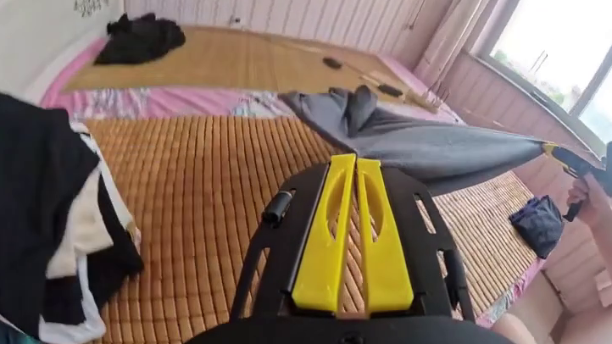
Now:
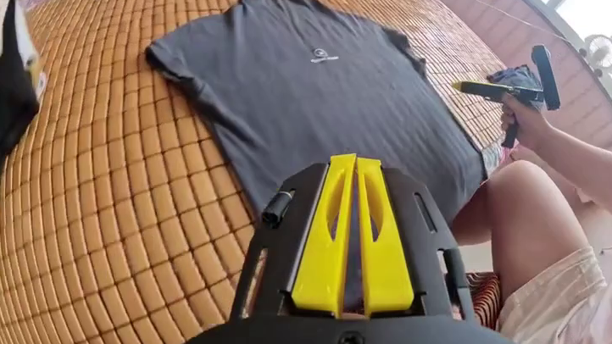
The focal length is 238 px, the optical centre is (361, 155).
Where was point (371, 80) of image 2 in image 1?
hidden
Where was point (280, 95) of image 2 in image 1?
hidden
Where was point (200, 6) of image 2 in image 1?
[269, 179]
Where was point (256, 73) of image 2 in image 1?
hidden
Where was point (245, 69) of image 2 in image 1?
hidden
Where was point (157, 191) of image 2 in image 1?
hidden
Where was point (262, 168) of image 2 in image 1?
hidden
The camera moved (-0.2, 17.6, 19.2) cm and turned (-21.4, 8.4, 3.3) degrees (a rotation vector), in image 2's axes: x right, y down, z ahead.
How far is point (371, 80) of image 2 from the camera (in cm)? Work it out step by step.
In image 1: hidden, so can't triangulate
Estimated depth ≈ 47.9 cm
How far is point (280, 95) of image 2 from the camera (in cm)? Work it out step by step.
In image 1: hidden, so can't triangulate
Estimated depth ≈ 35.7 cm
